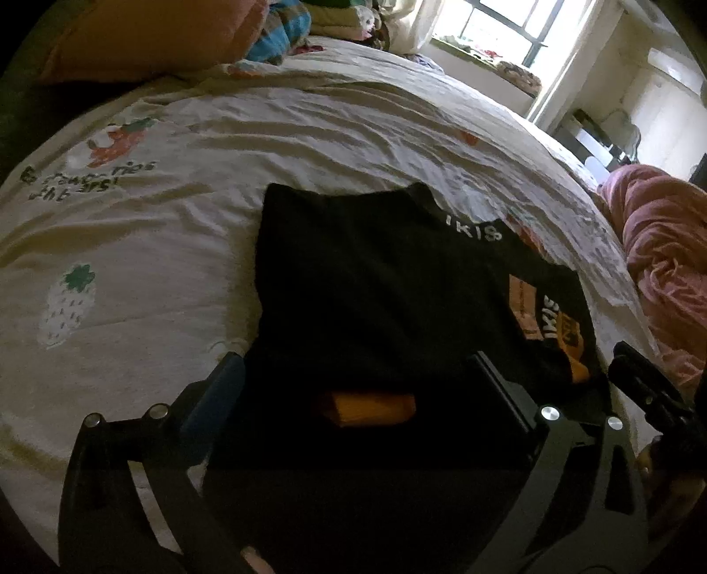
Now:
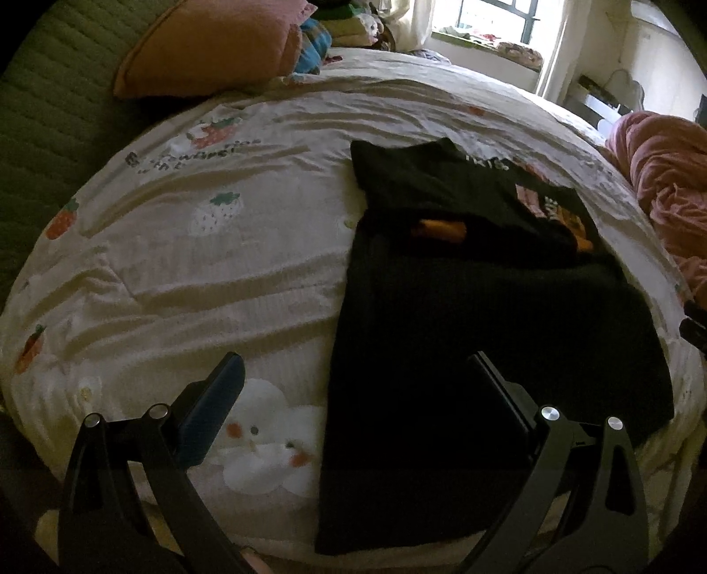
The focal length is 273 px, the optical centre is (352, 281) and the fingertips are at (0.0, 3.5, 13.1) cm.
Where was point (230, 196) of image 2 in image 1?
[85, 277]
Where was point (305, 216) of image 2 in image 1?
[162, 340]
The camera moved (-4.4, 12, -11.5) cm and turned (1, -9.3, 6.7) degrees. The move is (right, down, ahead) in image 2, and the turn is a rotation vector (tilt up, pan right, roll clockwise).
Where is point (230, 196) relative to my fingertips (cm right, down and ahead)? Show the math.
In image 1: (85, 277)
Lens distortion: too large to triangulate
Depth ≈ 28.1 cm
Right of the camera ≈ -14.1 cm
Down from the camera ≈ -9.8 cm
From the fingertips = (right, down, depth) − fingertips = (-14.1, -9.8, 28.1) − (0.0, 3.5, 13.1) = (-14.1, -13.3, 15.0) cm
Is that point where the fingertips would close? no
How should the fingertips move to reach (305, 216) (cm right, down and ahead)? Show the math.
In image 1: (162, 340)
Lens distortion: too large to triangulate
Depth ≈ 27.0 cm
Right of the camera ≈ -4.9 cm
Down from the camera ≈ -6.6 cm
From the fingertips = (right, down, depth) − fingertips = (-4.9, -6.6, 27.0) − (0.0, 3.5, 13.1) = (-4.9, -10.1, 13.9) cm
Is that point where the fingertips would close? no
